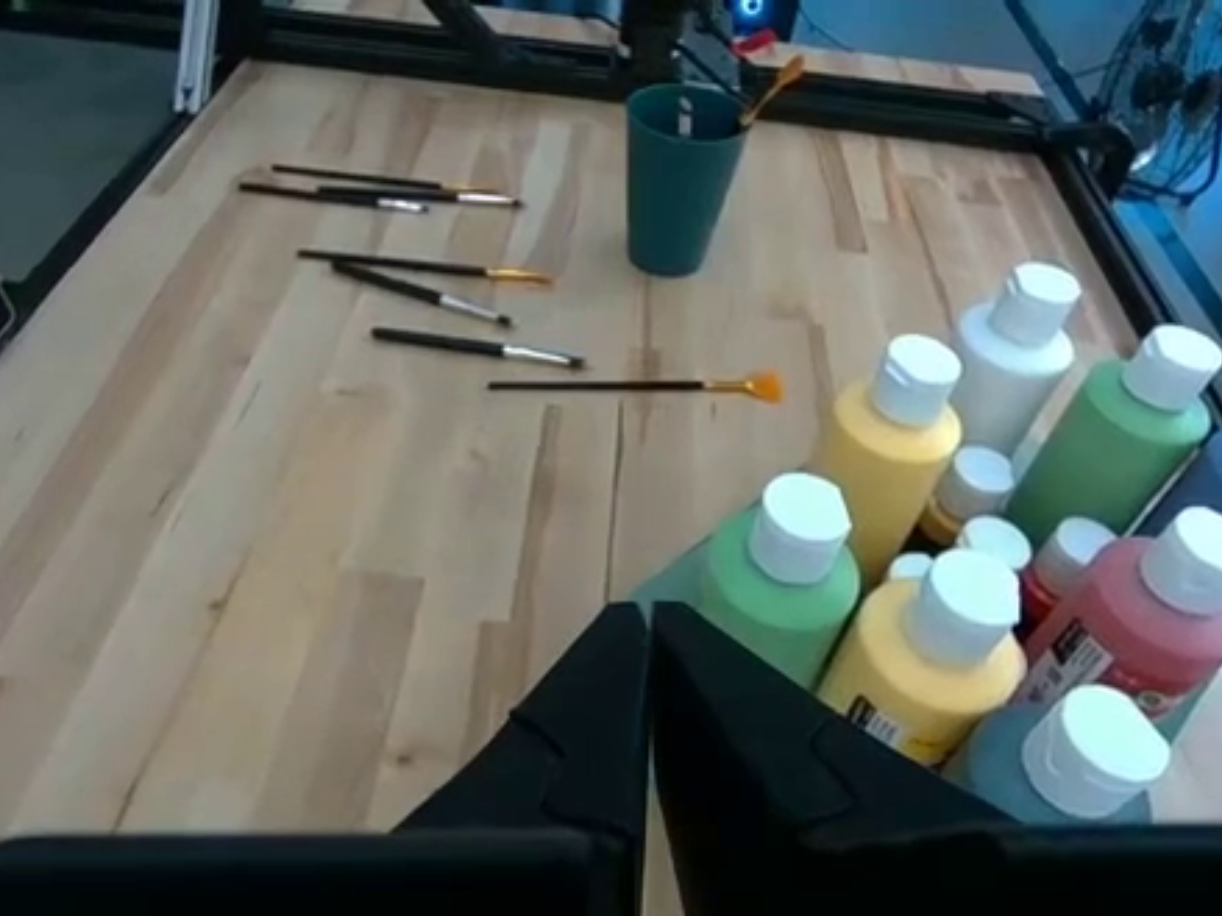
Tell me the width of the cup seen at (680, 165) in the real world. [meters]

0.066 meters

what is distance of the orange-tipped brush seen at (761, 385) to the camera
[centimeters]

55.8 centimeters

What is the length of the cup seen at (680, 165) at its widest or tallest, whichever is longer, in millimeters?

120 millimeters

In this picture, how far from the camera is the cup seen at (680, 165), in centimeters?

56.2 centimeters

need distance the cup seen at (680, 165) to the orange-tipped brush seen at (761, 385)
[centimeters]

14.6 centimeters

